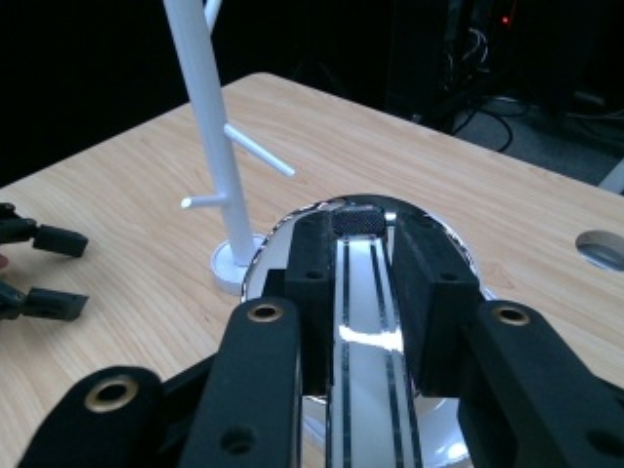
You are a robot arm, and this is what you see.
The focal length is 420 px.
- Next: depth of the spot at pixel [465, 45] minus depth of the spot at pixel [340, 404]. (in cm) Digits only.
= 155.8
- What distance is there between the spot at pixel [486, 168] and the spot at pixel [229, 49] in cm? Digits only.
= 92.3
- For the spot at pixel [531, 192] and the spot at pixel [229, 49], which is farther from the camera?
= spot at pixel [229, 49]
